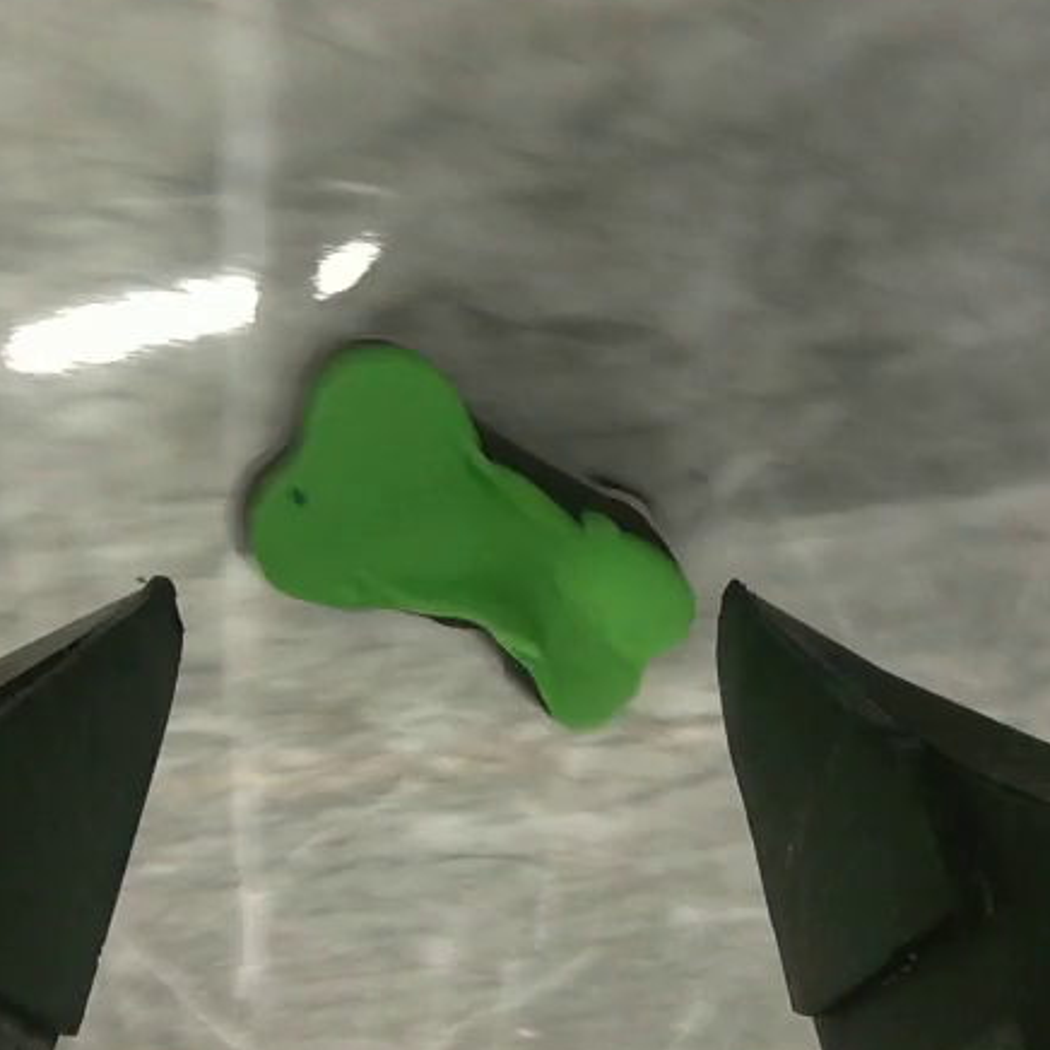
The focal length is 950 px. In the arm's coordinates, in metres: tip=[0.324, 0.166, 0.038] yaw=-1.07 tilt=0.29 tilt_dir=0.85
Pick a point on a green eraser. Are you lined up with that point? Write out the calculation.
Green eraser: pixel (386, 509)
Where the gripper would land: (445, 605)
Gap right in the picture ≈ -0.008 m
Gap up in the picture ≈ 0.018 m
Picture right, in the arm's axes = (cos(yaw), sin(yaw)) = (cos(-1.07), sin(-1.07)) = (0.480, -0.877)
Picture up, in the arm's axes = (-sin(yaw), cos(yaw)) = (0.877, 0.480)
Move = gap right × picture right + gap up × picture up = -0.008 × (0.480, -0.877) + 0.018 × (0.877, 0.480) = (0.012, 0.016) m
Goal = tip + move = (0.324, 0.166) + (0.012, 0.016) = (0.336, 0.182) m
Distance to move = √(0.012² + 0.016²) = 0.02000 m
Lined up (within 0.02 m)? 0.02000 ≥ 0.02, so no
